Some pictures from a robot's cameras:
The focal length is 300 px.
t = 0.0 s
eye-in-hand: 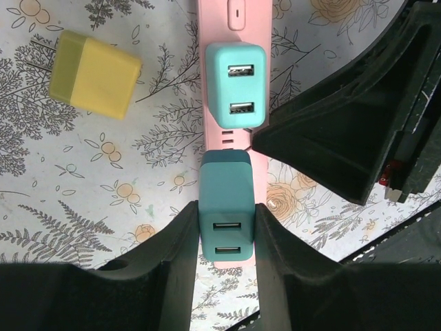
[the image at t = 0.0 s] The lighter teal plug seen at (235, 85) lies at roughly 14.3 centimeters from the camera.
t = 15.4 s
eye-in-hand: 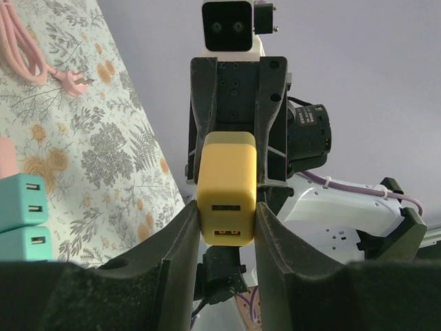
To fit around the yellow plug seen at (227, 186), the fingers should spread 2.5 centimeters.
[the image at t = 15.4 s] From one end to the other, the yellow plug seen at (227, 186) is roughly 5.6 centimeters.
